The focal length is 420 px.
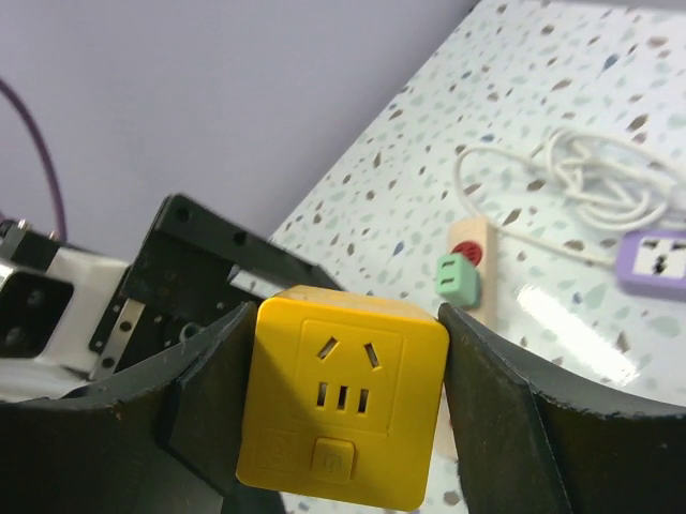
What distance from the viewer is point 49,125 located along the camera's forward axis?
576 millimetres

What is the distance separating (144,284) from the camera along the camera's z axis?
216mm

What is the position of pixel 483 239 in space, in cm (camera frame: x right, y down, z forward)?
(13.9, -2.5, 44.4)

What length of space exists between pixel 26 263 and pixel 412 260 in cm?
41.1

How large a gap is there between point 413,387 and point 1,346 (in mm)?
181

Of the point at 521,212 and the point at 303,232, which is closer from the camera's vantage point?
the point at 521,212

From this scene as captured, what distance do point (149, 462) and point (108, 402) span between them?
14mm

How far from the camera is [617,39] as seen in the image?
487 millimetres

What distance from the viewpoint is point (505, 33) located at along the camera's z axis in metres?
0.613

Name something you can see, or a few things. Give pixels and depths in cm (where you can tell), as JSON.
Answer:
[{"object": "coiled white cable", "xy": [600, 171]}, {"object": "purple socket block", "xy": [656, 262], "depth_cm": 33.2}, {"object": "green plug", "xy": [459, 276], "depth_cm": 38.1}]

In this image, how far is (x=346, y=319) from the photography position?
0.122 metres

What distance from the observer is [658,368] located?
326mm

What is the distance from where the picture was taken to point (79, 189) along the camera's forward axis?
2.082 feet

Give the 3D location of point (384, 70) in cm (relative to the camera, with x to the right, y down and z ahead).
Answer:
(5.8, -34.0, 73.8)

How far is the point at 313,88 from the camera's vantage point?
2.306ft

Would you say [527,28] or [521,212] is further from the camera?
[527,28]

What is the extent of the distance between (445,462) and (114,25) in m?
0.660

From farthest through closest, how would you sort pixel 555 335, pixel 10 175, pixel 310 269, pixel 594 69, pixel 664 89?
pixel 10 175
pixel 594 69
pixel 664 89
pixel 555 335
pixel 310 269
